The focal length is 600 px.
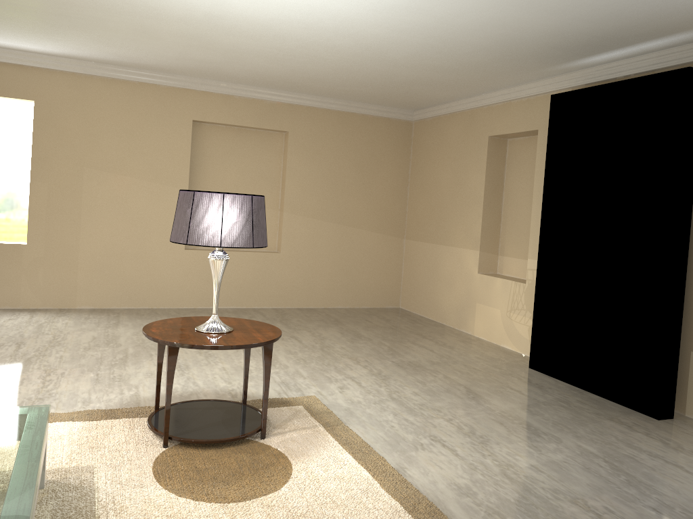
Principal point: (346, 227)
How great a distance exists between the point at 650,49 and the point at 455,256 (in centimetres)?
280

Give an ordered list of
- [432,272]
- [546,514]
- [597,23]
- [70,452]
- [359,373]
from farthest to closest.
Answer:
1. [432,272]
2. [359,373]
3. [597,23]
4. [70,452]
5. [546,514]

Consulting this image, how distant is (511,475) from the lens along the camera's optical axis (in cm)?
271

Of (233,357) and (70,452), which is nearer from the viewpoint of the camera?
(70,452)

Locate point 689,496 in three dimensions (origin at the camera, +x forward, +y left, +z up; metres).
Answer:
(2.63, -1.50, -1.18)

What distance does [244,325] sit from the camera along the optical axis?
313 cm

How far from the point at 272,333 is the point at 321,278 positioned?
381cm

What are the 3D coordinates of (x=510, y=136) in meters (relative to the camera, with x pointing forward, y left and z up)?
(5.67, -1.55, 0.86)

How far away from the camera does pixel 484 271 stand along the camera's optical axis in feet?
19.2

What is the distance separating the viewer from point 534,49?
166 inches

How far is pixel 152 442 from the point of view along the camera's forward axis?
276 cm

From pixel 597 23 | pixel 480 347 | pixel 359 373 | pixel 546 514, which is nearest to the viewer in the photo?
pixel 546 514

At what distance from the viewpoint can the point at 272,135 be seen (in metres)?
6.62

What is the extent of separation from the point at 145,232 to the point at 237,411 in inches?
132

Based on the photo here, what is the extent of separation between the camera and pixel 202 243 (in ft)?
8.97

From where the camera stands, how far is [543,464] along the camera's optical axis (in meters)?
2.86

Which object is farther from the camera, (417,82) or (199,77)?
(199,77)

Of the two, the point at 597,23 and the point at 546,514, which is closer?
the point at 546,514

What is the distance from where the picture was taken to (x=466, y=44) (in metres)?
4.21

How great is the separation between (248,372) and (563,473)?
1.65 m

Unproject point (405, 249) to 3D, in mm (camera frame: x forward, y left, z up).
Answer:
(7163, -708, -267)

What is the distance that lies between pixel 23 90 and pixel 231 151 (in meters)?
2.01

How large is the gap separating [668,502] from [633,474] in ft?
0.86
